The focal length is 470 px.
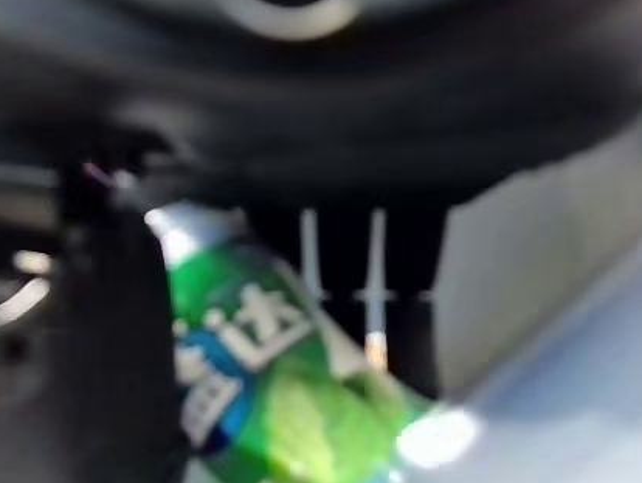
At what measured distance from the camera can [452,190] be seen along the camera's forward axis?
2.71 inches

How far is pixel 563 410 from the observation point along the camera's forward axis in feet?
0.202

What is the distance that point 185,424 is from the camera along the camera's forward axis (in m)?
0.076

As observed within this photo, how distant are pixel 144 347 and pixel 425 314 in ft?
0.298

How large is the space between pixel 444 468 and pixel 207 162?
0.055 m

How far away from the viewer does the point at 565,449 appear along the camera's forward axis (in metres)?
0.057

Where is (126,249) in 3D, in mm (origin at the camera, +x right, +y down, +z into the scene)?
(-24, 1, 58)

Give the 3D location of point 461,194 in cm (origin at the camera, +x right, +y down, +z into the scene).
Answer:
(2.1, -0.7, 7.1)

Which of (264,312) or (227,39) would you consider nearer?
(227,39)

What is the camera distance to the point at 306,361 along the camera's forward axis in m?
0.086

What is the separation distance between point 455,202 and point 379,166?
17 millimetres

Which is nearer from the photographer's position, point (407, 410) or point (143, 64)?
point (143, 64)

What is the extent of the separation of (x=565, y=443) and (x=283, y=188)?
5.2 cm

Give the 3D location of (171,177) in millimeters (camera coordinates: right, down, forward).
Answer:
(-21, -9, 67)

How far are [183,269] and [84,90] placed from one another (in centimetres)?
4.2

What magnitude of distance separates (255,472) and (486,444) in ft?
0.127

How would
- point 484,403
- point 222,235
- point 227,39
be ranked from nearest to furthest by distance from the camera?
point 227,39 → point 484,403 → point 222,235

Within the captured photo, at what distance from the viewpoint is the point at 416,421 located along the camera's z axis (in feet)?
0.265

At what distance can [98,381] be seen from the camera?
2.20 inches

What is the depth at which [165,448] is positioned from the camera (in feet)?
0.218

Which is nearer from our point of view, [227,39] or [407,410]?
[227,39]

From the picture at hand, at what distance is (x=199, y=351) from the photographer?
0.084 meters

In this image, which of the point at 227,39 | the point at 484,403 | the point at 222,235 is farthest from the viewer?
the point at 222,235
